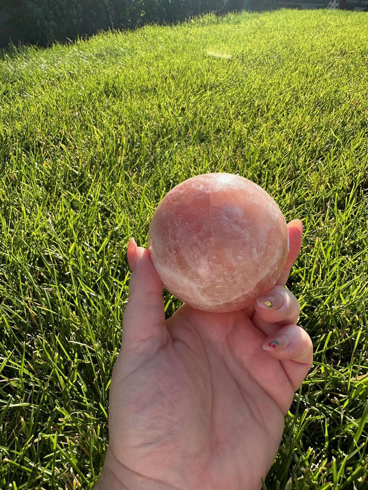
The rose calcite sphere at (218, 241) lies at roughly 24.2 centimeters from the camera.
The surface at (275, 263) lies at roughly 25.5 centimeters from the camera.
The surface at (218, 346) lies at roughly 27.8 centimeters from the camera.
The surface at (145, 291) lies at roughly 26.4 centimeters from the camera.
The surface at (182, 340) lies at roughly 27.0 centimeters from the camera.
